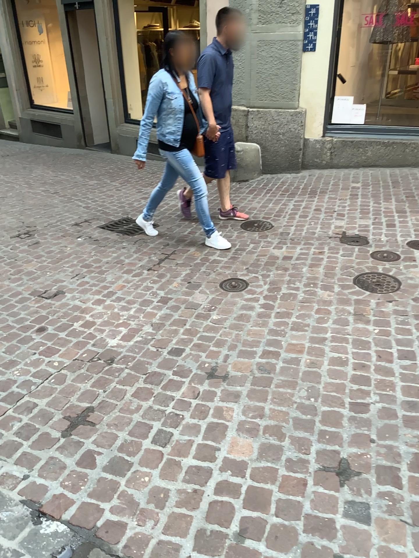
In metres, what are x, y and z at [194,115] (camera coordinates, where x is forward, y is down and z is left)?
(3.74, -1.26, 0.12)

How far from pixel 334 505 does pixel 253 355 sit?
0.93 metres

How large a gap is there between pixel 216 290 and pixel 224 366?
840mm

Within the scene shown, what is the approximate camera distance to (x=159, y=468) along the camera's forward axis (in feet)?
5.88

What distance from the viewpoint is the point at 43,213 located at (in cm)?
491

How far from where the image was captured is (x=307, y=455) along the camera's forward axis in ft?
5.93

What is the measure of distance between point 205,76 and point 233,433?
294 centimetres

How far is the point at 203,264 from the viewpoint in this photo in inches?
139

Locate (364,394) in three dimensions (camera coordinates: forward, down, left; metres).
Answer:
(2.10, 0.55, -0.70)

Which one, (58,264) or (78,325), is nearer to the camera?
(78,325)

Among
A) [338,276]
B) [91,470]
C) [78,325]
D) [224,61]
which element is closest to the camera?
[91,470]

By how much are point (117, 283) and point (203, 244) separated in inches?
35.6

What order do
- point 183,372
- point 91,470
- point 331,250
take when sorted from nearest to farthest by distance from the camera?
point 91,470
point 183,372
point 331,250

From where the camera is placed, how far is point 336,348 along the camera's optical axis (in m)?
2.42

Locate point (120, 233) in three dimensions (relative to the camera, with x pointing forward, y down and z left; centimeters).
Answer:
(427, -36, 81)

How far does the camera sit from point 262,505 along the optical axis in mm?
1622

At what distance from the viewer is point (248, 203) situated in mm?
4773

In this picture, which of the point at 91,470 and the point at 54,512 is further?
the point at 91,470

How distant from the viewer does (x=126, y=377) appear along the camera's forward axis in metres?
2.33

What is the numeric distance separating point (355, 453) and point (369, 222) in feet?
8.72

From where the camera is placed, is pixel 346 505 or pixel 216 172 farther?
pixel 216 172

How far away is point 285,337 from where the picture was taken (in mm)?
2549

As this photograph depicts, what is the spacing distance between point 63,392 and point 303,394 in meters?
1.13
